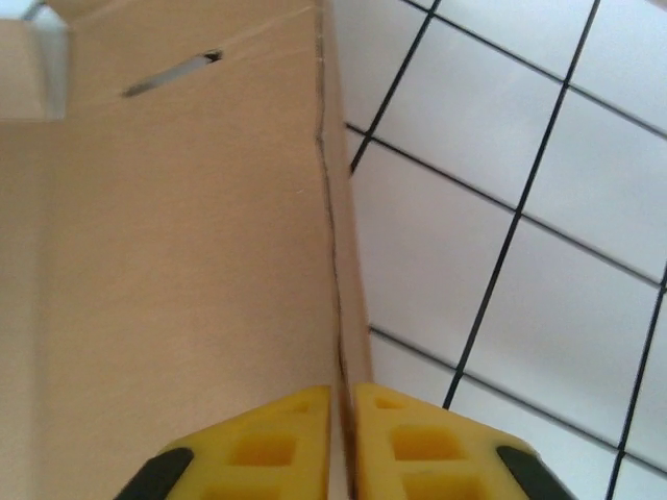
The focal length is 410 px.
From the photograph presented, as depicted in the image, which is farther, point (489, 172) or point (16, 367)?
point (489, 172)

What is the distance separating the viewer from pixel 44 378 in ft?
0.631

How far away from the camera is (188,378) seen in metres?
0.194

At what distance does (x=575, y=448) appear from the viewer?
21.9 cm

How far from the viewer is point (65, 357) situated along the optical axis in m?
0.194

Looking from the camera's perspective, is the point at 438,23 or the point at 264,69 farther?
the point at 438,23

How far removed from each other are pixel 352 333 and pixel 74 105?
7.55 inches

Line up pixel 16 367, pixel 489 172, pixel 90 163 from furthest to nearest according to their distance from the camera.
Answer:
pixel 489 172 → pixel 90 163 → pixel 16 367

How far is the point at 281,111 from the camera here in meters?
0.224

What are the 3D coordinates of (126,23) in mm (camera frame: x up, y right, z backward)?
(132, -118, -232)

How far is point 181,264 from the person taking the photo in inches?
8.04

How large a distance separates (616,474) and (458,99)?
0.230 m

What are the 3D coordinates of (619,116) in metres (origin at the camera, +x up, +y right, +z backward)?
(0.091, 0.188, -0.268)

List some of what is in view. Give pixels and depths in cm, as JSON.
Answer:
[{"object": "paper box", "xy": [177, 271], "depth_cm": 20.4}]

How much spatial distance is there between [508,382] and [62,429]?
22.3 cm

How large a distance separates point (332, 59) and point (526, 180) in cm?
13.8

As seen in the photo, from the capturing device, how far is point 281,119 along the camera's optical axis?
0.223m

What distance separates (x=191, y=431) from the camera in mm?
189
